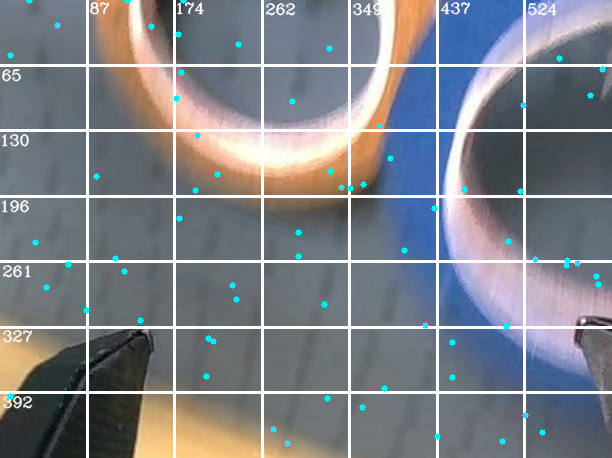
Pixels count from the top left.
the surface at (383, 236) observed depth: 21.7 cm
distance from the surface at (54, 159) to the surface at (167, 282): 6.4 cm
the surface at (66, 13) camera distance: 21.5 cm
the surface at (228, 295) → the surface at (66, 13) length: 11.3 cm
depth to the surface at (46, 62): 22.8 cm
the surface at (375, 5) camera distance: 18.1 cm
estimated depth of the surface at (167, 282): 26.0 cm
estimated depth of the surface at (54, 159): 24.8 cm
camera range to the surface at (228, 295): 25.3 cm
